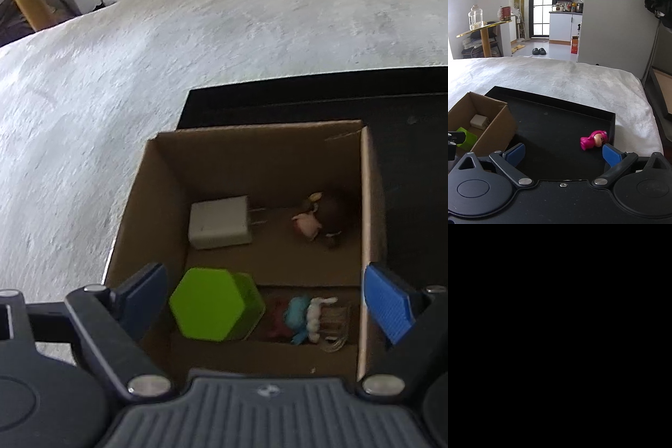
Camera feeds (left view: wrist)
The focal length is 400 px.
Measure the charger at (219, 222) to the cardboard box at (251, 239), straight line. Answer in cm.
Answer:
2.6cm
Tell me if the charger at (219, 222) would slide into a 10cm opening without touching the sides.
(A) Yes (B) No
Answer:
(A) Yes
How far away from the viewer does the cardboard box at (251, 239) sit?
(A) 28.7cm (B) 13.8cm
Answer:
(A) 28.7cm
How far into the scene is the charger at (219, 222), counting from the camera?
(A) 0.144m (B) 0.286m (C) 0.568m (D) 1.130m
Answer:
(B) 0.286m
